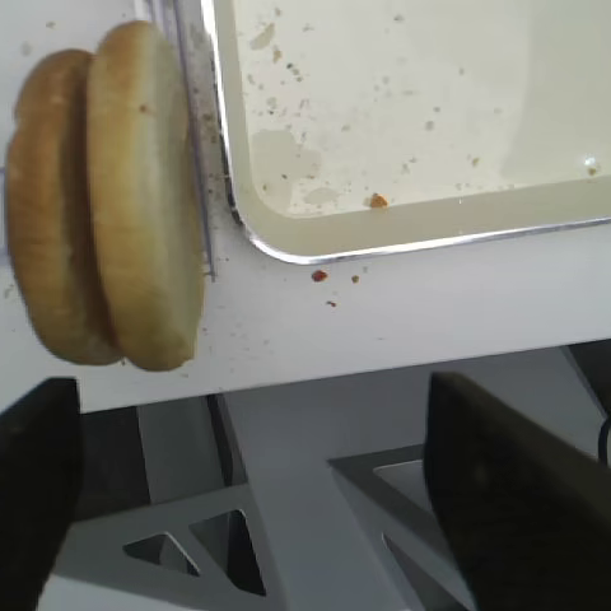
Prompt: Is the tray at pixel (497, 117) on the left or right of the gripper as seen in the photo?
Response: Right!

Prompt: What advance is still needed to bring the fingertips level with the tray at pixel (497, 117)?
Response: Approximately 132 millimeters.

